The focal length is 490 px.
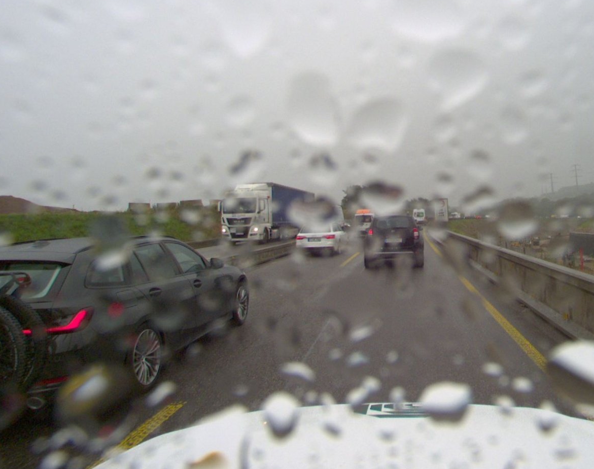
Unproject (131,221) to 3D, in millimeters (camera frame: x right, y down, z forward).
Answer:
(-12589, -1102, 42018)

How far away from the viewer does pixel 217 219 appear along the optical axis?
56263mm

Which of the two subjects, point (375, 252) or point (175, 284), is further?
point (375, 252)

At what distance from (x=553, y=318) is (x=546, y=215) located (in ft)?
6.18

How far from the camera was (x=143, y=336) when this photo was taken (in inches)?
193

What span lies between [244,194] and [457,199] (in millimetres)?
18805

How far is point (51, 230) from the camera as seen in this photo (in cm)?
3240

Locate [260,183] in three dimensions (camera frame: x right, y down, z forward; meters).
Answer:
(-2.22, -3.55, 35.29)

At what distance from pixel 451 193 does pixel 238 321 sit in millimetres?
36608

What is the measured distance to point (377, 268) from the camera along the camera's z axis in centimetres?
1400

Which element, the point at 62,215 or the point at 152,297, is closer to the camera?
the point at 152,297

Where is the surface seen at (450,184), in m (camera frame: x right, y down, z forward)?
(13.38, -4.29, 40.86)

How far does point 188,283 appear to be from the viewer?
5916 mm

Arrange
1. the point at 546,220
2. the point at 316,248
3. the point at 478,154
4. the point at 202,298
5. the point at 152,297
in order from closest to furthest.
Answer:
the point at 152,297
the point at 202,298
the point at 546,220
the point at 316,248
the point at 478,154

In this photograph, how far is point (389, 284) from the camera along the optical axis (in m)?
13.9

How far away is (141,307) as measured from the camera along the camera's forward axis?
16.0ft

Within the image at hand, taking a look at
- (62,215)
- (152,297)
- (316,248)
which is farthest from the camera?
(62,215)

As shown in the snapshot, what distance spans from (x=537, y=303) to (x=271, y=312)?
169 inches

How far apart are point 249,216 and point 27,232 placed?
11980mm

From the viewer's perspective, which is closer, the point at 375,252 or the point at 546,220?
the point at 546,220

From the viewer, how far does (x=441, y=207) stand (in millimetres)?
41275

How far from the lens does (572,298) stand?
18.4 feet

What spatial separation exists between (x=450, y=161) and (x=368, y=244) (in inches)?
1165
